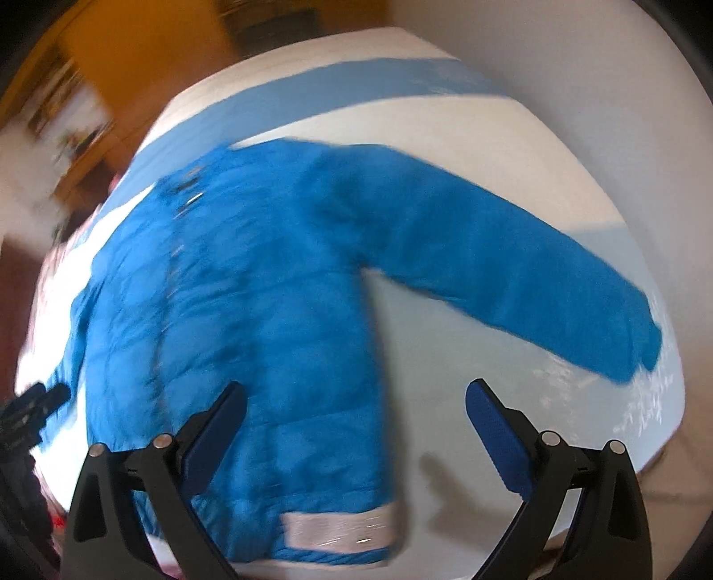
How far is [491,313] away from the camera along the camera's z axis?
0.729 ft

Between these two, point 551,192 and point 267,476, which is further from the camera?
point 551,192

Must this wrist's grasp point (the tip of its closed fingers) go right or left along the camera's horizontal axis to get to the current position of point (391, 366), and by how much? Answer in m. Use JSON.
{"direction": "right", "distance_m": 0.028}

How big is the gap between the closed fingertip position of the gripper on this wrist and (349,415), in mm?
80

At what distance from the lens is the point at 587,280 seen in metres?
0.208

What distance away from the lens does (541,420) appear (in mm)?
183

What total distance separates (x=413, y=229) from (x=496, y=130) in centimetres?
26.8

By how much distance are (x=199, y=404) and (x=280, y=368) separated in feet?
0.292

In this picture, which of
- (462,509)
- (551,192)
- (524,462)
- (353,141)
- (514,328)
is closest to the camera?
(524,462)

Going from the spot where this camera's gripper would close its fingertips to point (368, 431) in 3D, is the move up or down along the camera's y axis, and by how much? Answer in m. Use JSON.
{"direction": "down", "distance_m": 0.058}

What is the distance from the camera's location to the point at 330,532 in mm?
157

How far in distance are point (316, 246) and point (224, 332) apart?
12.2 centimetres

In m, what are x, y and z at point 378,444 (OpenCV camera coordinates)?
(0.016, 0.103, 0.178)

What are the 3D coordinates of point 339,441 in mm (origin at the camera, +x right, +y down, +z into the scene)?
(-13, 105, 185)

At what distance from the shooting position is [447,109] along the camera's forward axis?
359 millimetres

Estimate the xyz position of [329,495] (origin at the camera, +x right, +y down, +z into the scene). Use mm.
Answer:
(-20, 147, 170)

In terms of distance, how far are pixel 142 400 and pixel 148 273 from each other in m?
0.179

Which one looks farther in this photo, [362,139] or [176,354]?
[362,139]

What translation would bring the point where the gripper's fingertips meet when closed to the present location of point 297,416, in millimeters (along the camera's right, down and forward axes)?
(-48, 55, 73)

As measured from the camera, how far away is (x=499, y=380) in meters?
0.205

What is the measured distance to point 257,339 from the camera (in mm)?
234

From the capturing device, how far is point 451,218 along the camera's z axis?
10.01 inches

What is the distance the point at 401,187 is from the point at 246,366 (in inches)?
9.18

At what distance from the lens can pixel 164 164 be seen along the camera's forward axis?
1.418ft

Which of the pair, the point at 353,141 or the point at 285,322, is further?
the point at 353,141

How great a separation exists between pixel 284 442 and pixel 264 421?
0.083 feet

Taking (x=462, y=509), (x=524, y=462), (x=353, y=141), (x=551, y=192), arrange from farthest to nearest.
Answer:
1. (x=353, y=141)
2. (x=551, y=192)
3. (x=462, y=509)
4. (x=524, y=462)
